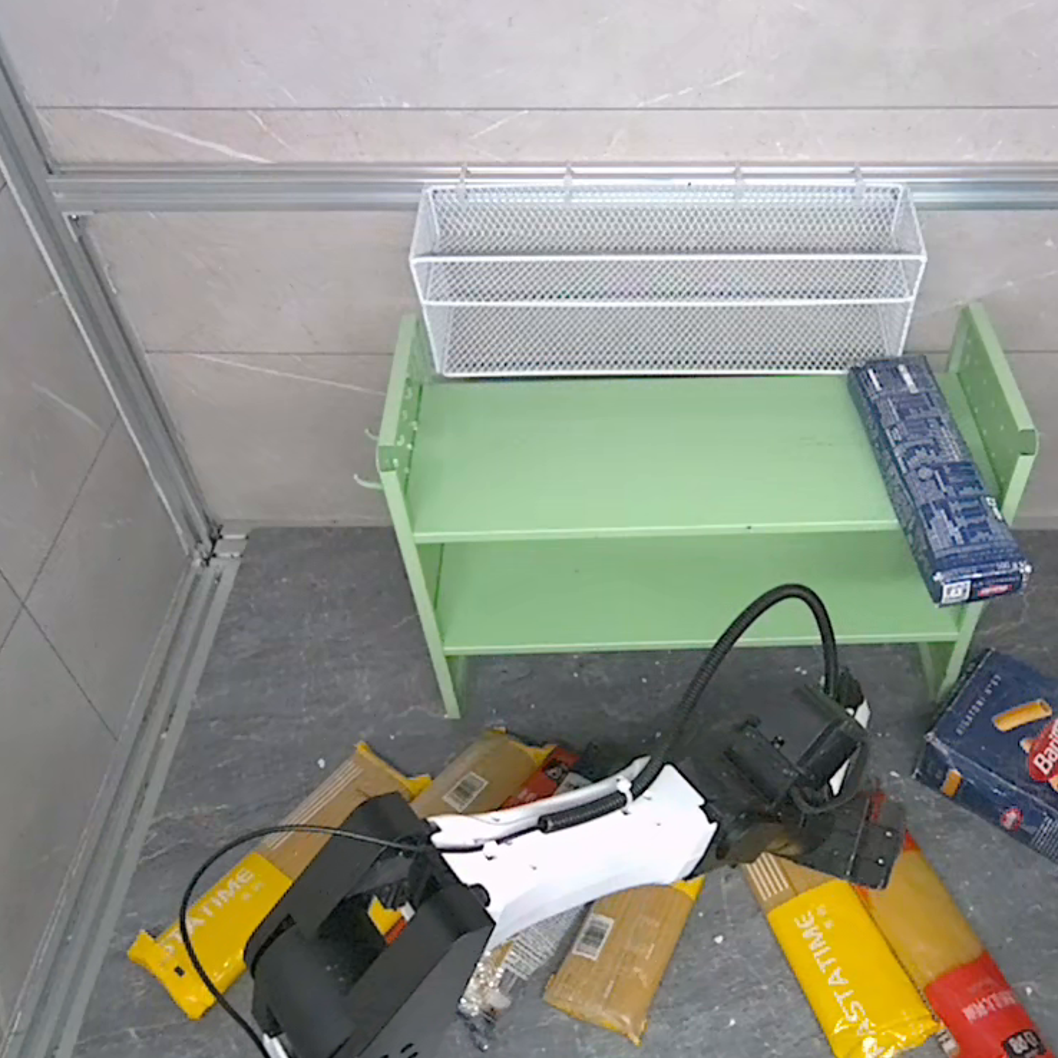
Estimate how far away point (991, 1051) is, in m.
0.82
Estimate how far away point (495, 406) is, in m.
0.95
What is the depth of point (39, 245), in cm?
94.9
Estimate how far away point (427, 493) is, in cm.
87.1
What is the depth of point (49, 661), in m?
0.99
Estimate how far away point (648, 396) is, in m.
0.95
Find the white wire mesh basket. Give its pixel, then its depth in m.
(493, 298), 1.019 m
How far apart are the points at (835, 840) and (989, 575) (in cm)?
22.8
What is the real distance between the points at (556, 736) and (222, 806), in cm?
32.5
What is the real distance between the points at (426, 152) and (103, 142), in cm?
28.0
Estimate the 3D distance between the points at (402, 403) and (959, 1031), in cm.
66.7
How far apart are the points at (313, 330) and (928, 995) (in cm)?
85.3
